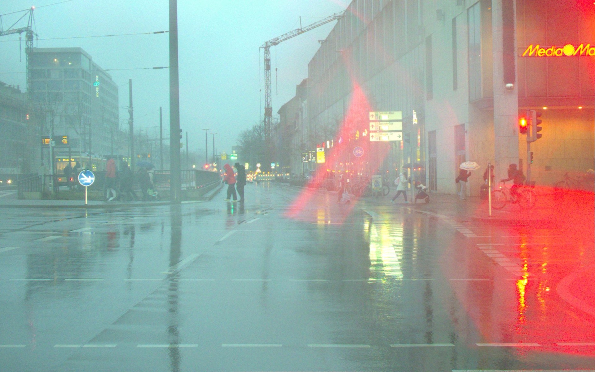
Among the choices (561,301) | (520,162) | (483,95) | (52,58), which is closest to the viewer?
(561,301)

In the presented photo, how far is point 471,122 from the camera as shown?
174ft

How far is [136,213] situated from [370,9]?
22.0m

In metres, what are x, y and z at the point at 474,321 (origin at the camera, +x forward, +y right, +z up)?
(56.52, 9.54, -7.36)

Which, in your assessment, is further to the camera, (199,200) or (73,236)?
(199,200)

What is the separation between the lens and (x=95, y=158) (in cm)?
4006

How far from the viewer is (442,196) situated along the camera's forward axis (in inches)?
2250

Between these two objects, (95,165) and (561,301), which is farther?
(95,165)

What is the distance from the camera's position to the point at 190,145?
152 feet

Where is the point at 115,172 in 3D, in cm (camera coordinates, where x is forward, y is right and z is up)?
(4021, -681, 37)

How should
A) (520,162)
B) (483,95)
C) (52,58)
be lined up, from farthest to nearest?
(483,95) > (520,162) > (52,58)

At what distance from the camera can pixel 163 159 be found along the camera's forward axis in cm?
4038

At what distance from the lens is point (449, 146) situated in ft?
193

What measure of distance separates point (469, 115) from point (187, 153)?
15303 mm

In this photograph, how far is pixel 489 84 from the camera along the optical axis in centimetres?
4901

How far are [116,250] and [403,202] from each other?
46.8 feet

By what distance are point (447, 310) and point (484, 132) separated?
35.1ft

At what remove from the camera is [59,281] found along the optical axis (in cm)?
3961

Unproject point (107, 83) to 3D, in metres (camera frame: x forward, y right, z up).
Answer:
(40.02, -7.08, 3.68)

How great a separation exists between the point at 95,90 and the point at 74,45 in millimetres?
1823

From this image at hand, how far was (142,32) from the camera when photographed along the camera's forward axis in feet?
131

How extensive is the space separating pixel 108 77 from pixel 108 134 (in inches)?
84.9

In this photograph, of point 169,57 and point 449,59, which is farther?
point 449,59
